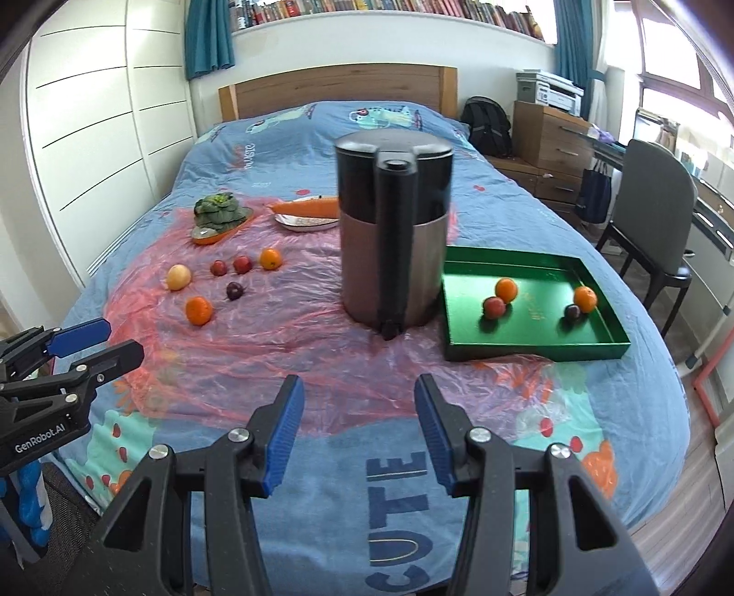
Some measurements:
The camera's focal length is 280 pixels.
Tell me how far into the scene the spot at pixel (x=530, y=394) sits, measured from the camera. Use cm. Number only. 27.0
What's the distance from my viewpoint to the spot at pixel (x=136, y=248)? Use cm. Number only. 62.7
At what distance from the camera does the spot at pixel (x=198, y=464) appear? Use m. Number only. 0.065
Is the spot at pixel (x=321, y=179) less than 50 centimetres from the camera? no
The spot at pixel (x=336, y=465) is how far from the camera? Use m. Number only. 0.248
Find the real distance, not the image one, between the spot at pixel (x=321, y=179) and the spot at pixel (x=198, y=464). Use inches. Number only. 35.5
